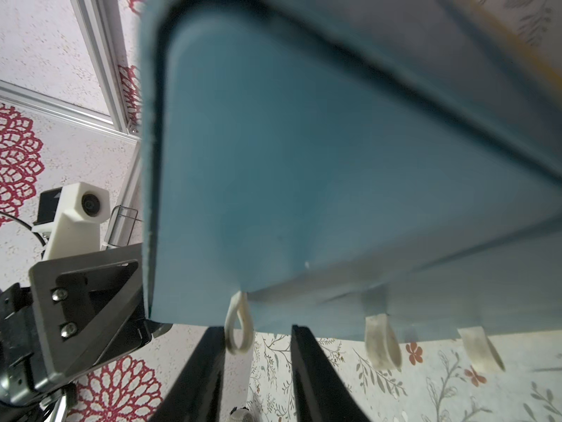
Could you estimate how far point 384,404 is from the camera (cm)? 24.4
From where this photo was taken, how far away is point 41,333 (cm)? 12.5
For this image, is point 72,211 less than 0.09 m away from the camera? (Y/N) N
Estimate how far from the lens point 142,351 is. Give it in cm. 53.0
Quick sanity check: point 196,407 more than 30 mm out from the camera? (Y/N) Y
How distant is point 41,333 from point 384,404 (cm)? 28.8
